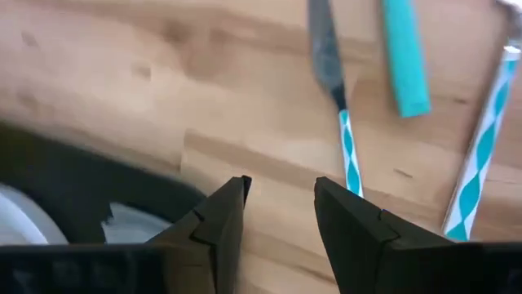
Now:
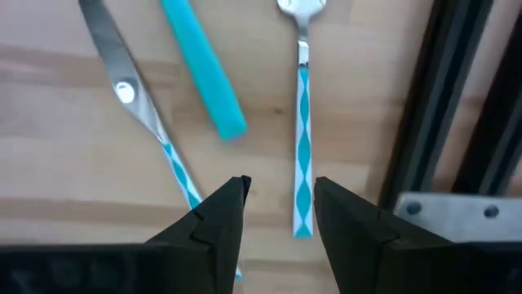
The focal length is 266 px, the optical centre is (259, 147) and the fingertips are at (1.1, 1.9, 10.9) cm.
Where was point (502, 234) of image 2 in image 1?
out of view
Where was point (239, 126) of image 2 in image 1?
[423, 105]
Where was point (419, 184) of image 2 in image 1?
out of view
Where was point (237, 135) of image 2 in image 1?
[417, 115]
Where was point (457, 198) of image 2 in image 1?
out of view
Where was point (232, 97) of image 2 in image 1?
[422, 78]
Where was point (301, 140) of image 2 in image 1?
[484, 133]
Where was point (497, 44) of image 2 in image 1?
out of view
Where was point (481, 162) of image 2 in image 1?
out of view
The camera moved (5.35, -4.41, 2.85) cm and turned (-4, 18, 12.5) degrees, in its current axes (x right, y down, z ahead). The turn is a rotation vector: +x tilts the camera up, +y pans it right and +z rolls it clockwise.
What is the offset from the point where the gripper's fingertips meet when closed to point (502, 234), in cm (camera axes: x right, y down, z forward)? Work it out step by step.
In image 1: out of view, so can't triangulate
Depth ≈ 19.6 cm
Right of the camera ≈ 18.1 cm
Down from the camera ≈ 6.5 cm
From the fingertips = (right, down, depth) − fingertips = (18.1, 6.5, 19.6) − (1.1, 1.9, 10.9) = (17.0, 4.6, 8.7) cm
Would closing now pinch that exact spot? no
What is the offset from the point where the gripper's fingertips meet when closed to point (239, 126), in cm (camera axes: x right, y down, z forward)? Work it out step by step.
In image 1: (423, 105)
Lens distortion: small
With the camera's turn undone = (423, 105) rotated by (4, -18, -12.5) degrees = (313, 69)
Shift in x = 313 − 239 = 74 px
Pixels from centre = 313 − 259 = 54 px
Depth = (focal length × move right − pixels from centre × move ahead) ÷ shift = (266 × 5.35 − 54 × 2.85) ÷ 74 = (1423.1 − 153.9) ÷ 74 = 1269.2 ÷ 74 = 17.2 cm
Right of the camera = (x − centre x) × depth ÷ focal length = (239 − 259) × 17.2 ÷ 266 = -1.3 cm
Down from the camera = (y − centre y) × depth ÷ focal length = (126 − 147) × 17.2 ÷ 266 = -1.4 cm
From the fingertips = (right, down, depth) − fingertips = (-1.3, -1.4, 17.2) − (1.1, 1.9, 10.9) = (-2.4, -3.3, 6.3) cm
Would closing now pinch that exact spot? no
